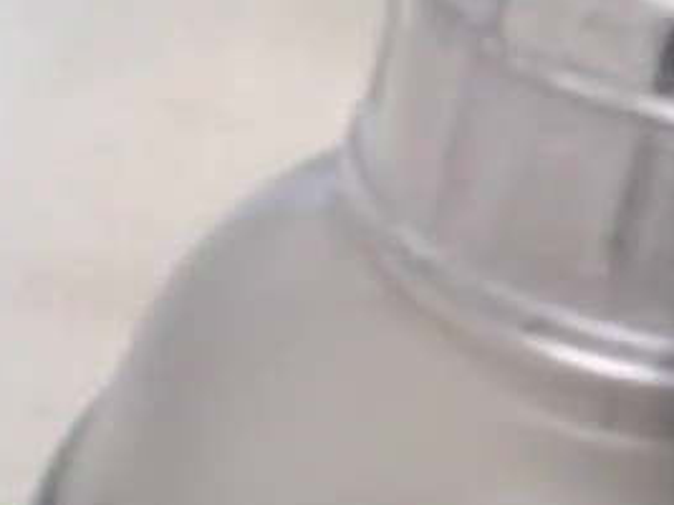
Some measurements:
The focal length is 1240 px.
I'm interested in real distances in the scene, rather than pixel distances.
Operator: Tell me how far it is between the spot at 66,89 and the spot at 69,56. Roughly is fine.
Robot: ~0.03 meters
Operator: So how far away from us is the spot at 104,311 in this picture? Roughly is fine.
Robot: ~0.40 meters
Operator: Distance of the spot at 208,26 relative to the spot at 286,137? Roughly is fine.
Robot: ~0.10 meters
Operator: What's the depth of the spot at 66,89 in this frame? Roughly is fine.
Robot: ~0.52 meters
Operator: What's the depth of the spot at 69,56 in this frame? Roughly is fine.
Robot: ~0.54 meters
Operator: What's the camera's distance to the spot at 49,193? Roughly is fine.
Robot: ~0.45 meters
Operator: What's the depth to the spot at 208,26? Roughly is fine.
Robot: ~0.59 meters
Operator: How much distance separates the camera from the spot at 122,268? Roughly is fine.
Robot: ~0.42 meters
